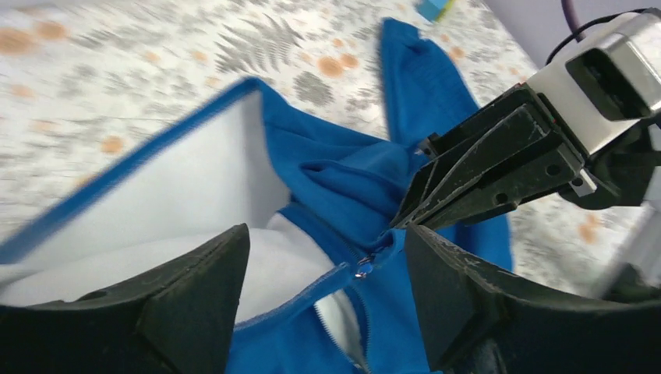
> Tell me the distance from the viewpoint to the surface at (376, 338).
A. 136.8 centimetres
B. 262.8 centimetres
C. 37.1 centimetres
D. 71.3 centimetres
C. 37.1 centimetres
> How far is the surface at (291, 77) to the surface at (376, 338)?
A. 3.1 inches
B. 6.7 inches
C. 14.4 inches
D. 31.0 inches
C. 14.4 inches
